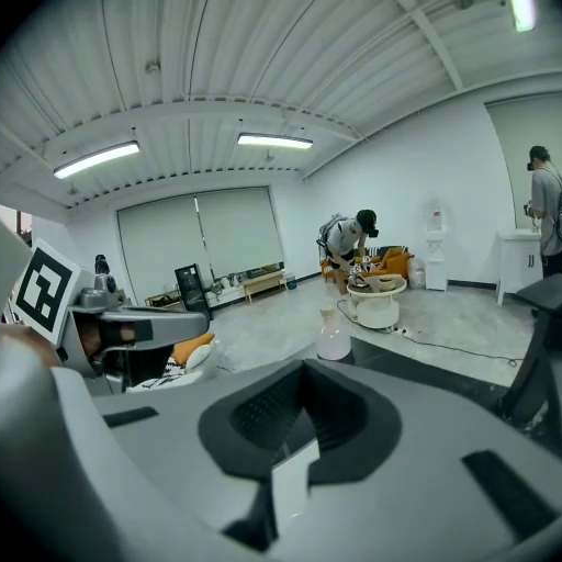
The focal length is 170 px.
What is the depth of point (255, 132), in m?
1.95
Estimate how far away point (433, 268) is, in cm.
196.8
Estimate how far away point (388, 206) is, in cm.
250.8
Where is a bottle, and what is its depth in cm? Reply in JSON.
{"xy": [334, 335], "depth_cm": 31.1}
